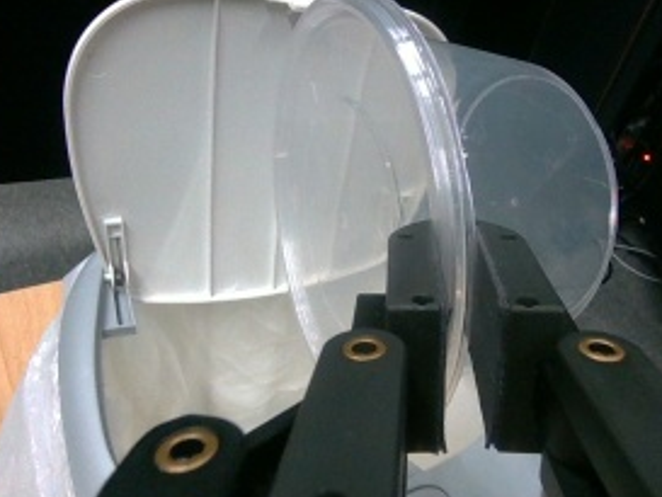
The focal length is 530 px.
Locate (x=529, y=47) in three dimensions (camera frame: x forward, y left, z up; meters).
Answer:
(1.288, -0.508, 0.516)

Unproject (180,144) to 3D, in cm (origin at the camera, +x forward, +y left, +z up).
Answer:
(22.0, 5.9, 4.2)

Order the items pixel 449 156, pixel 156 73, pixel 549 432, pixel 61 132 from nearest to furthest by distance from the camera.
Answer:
pixel 549 432 → pixel 449 156 → pixel 156 73 → pixel 61 132

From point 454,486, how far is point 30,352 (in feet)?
1.405

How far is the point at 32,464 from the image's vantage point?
202mm

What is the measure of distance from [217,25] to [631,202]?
6.380 feet

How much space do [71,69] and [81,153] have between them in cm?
3.3

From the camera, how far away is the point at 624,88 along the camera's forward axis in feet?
3.934

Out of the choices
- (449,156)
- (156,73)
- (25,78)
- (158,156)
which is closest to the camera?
(449,156)

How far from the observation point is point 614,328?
1.512 metres

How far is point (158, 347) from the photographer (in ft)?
0.981

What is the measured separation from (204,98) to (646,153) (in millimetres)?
1969

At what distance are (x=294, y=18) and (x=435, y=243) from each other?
13.9 cm

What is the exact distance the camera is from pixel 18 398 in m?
0.226

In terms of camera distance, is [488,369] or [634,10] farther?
[634,10]

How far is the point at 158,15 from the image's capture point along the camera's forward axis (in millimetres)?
185

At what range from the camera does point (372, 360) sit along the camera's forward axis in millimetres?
69

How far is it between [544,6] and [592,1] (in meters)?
0.129

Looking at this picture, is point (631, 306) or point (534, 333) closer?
point (534, 333)

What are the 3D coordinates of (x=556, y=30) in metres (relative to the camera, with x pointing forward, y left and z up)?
(1.210, -0.545, 0.530)

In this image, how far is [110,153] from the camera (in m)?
0.211

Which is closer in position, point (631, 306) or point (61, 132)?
point (61, 132)

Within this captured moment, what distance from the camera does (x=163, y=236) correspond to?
244 millimetres
